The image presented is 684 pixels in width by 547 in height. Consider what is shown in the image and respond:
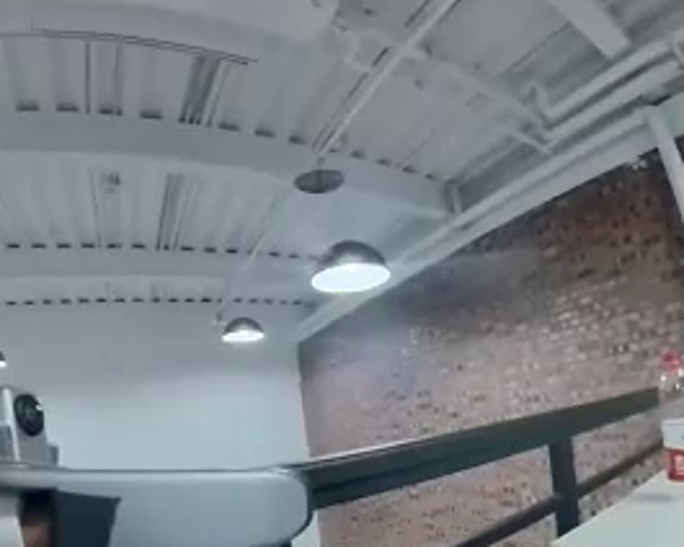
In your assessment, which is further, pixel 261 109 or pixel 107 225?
pixel 107 225

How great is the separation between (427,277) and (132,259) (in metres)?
2.90

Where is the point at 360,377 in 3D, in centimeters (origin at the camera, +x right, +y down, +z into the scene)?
(21.1, 124.2, 456.5)

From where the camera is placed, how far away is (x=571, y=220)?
8.067ft

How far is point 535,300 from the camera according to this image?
2.63 metres

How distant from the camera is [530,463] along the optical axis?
2.41 meters

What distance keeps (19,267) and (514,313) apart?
446.8 centimetres

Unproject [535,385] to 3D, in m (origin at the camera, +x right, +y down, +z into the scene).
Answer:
(1.392, 0.747, 2.504)

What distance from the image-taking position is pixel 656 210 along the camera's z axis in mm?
1956

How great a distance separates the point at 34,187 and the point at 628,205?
410.9 centimetres

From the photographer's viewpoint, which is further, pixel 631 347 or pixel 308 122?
pixel 308 122

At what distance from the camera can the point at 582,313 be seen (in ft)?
7.54

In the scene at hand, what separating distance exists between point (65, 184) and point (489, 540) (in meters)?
3.48

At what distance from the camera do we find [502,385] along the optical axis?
109.03 inches

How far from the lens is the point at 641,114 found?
6.381 feet

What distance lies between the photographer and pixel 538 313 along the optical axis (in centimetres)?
259.8
